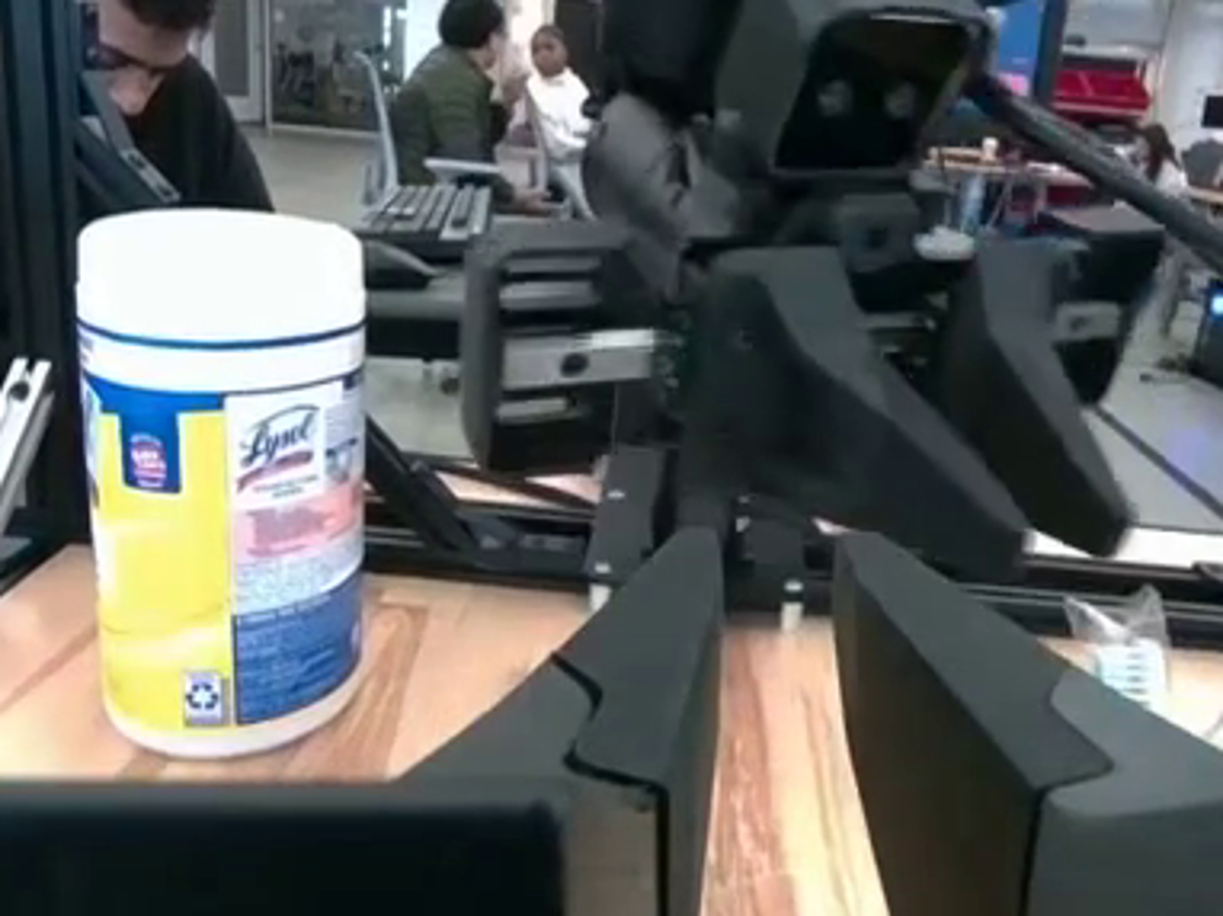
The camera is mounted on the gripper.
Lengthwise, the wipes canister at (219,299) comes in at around 22.0 cm.
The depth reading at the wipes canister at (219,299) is 37.5 cm.
